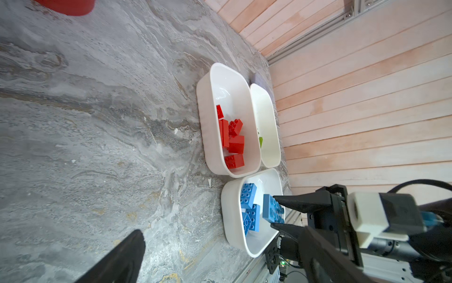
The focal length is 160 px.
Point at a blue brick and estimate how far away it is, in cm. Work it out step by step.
Pixel: (248, 189)
Edge pixels: (244, 208), (250, 183)
Apparent size = sqrt((250 - 244)^2 + (208 - 183)^2) = 26 px
Physical size ≈ 6.6 cm
Depth = focal length * physical size / apparent size = 160 * 6.6 / 26 = 40.6 cm
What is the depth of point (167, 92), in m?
0.316
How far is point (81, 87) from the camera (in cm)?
21.3
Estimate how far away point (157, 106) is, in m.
0.294
